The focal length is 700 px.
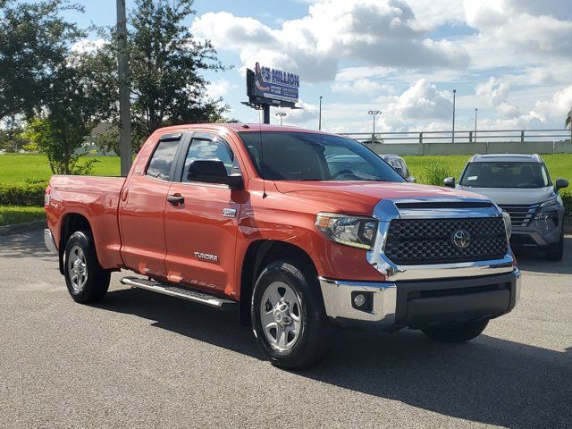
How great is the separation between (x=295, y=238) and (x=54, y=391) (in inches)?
78.5

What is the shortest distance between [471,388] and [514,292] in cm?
94

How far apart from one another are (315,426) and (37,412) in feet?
5.75

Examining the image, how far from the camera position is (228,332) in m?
6.68

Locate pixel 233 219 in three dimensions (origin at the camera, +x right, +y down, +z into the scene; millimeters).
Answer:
(-434, 41, 5832)

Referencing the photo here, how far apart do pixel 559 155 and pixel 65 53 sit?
3085 centimetres

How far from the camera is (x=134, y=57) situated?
19500 mm

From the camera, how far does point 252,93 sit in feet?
114

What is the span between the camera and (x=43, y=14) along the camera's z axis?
17312 mm

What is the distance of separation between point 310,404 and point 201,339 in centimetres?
203

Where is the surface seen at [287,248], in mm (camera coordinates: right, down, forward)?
(11, 271, 5523)

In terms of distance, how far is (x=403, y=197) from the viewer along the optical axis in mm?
5156

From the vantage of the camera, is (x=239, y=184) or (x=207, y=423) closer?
(x=207, y=423)

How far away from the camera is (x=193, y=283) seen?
20.7 ft

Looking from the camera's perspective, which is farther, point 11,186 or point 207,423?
point 11,186

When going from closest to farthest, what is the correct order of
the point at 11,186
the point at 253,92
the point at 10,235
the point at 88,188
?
the point at 88,188, the point at 10,235, the point at 11,186, the point at 253,92

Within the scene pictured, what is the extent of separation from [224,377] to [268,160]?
77.7 inches

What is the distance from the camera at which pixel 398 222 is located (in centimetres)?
498

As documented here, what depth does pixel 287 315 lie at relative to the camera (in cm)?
536

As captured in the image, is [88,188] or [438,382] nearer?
[438,382]

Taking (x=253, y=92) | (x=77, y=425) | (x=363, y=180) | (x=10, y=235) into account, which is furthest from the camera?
(x=253, y=92)

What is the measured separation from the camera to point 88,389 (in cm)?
486

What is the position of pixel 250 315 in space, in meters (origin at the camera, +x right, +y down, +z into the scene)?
(-0.30, 0.86, 5.93)
